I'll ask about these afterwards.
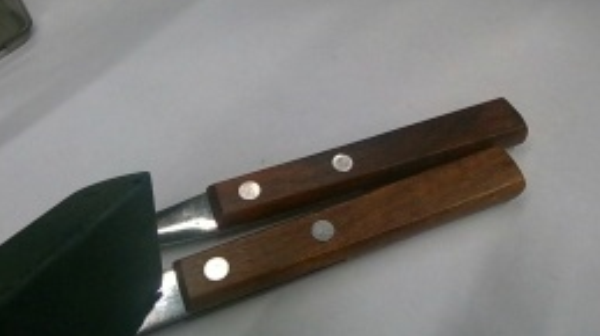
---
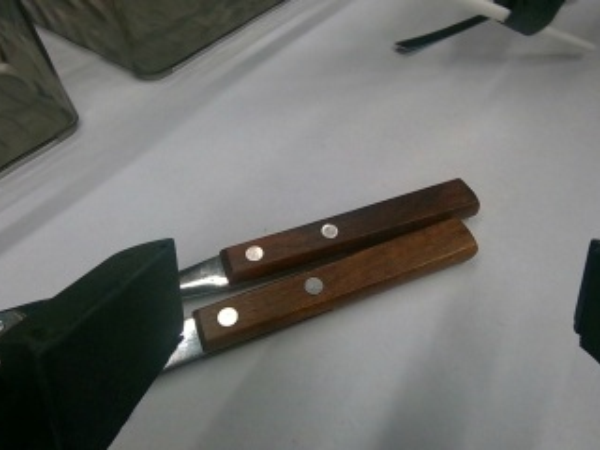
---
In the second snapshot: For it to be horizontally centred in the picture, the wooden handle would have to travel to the left.
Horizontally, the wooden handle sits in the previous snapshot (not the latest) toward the right.
